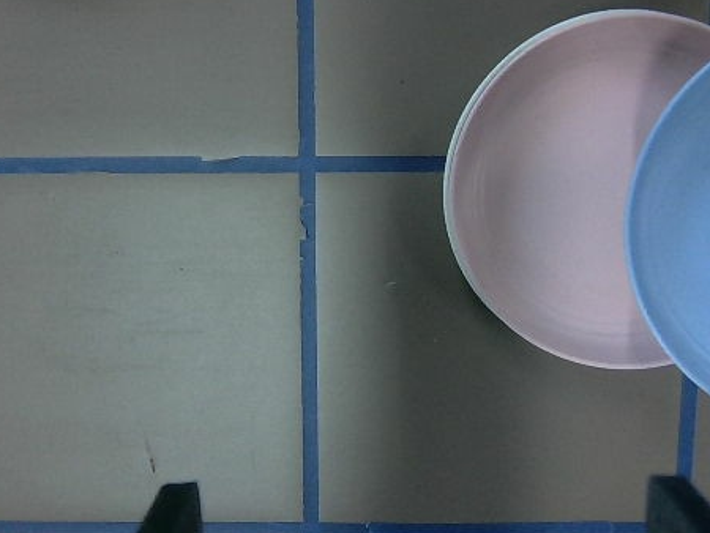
camera to pixel (480, 454) distance pls
Tell me briefly. About 48 centimetres.
Pixel (13, 35) is how far from the camera? Tell me briefly. Somewhere near 43 centimetres.
Give the 3D distance separating pixel (37, 407) and pixel (13, 35). Tell me briefly. Straight line: 24 centimetres.
Checking: how far is pixel (515, 492) from pixel (480, 454)? Answer in a sentence. It comes to 4 centimetres.
How much distance separates the camera from pixel (515, 492)? Tell me briefly. Somewhere near 48 centimetres.
